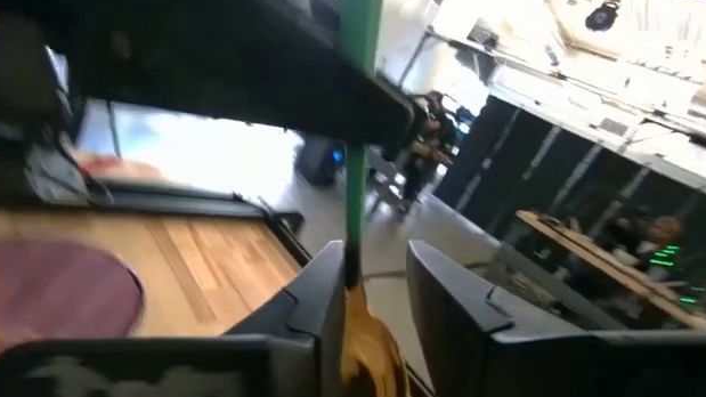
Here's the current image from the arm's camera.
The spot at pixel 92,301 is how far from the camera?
The depth is 0.208 meters.
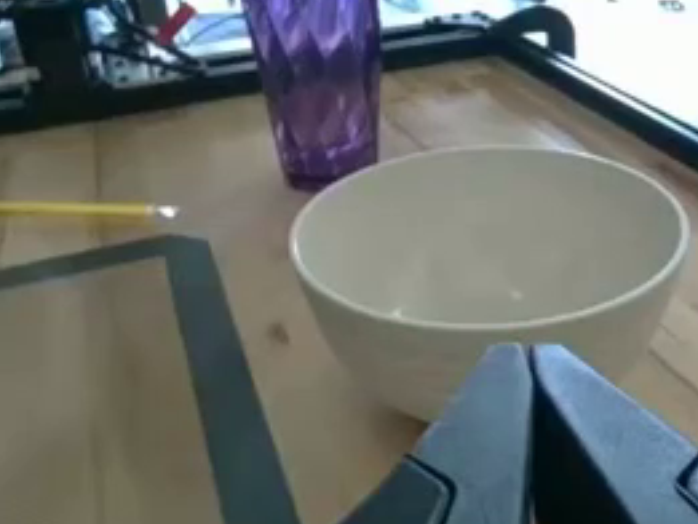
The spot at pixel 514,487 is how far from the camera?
The depth is 0.068 meters.
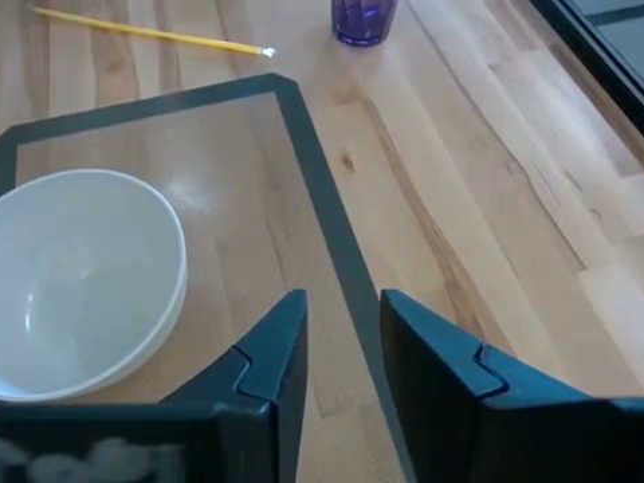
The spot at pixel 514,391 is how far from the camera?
The depth is 0.062 meters.
